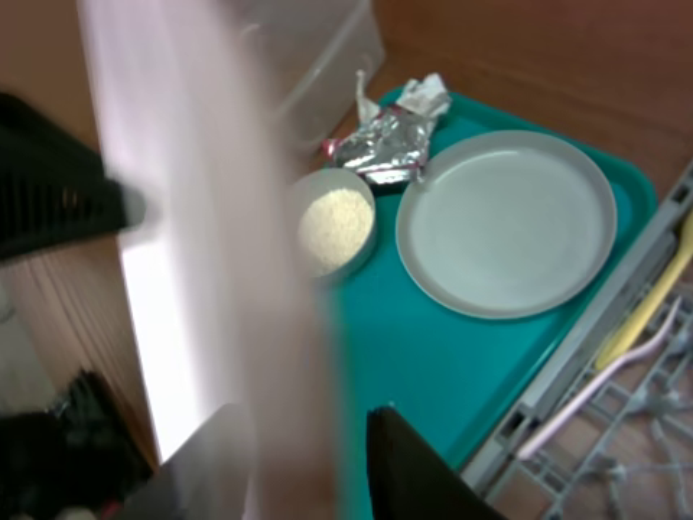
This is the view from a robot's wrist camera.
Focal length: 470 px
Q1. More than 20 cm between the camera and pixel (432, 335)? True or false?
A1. True

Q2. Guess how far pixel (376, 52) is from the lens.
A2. 56.6 cm

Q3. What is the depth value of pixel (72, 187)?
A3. 17.4 cm

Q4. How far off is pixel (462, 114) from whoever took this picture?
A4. 51.3 cm

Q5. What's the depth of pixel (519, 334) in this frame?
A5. 41.2 cm

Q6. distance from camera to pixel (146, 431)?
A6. 52.1 cm

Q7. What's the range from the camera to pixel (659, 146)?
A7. 43.2 cm

